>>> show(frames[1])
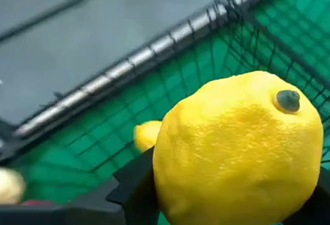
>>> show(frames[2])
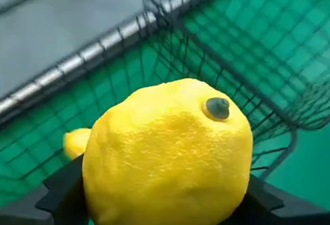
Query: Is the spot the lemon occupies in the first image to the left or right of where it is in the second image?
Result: right
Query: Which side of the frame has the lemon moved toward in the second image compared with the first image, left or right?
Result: left
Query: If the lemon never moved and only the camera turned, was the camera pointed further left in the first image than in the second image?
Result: yes
